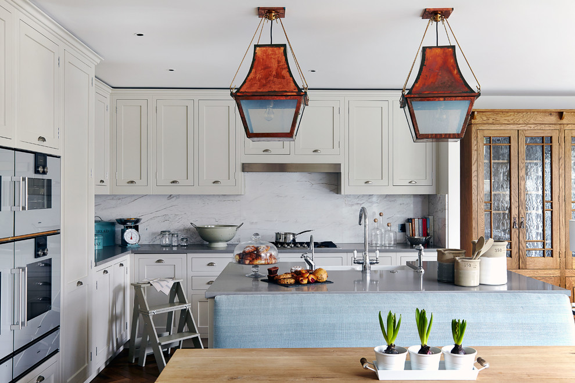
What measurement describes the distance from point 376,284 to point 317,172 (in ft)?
7.74

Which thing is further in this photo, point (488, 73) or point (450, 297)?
point (488, 73)

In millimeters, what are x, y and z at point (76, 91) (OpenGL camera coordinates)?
(-1456, 689, -3342)

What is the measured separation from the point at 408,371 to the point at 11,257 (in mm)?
1980

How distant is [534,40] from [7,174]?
3.31m

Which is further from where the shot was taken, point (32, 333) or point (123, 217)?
point (123, 217)

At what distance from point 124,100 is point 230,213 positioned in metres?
1.56

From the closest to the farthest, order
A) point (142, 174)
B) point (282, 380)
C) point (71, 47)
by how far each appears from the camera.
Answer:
point (282, 380) < point (71, 47) < point (142, 174)

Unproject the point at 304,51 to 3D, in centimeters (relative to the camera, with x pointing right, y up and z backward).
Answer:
(12, 102, -353)

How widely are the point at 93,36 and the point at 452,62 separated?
228cm

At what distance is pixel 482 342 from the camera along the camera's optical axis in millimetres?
2562

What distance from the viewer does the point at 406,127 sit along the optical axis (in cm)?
488

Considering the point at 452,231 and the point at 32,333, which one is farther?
the point at 452,231

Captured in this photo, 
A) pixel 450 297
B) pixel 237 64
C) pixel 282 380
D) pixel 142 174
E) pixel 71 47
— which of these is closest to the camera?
pixel 282 380

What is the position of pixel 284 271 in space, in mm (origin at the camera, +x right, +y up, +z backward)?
(-18, -541, -3271)

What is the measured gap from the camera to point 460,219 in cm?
515

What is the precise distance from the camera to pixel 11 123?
246 cm

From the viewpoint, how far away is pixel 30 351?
2609 mm

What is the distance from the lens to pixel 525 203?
5047 millimetres

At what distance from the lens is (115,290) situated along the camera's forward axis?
419 cm

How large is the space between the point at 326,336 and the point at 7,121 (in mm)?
1961

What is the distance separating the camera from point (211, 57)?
12.1 ft

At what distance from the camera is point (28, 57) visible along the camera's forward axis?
105 inches
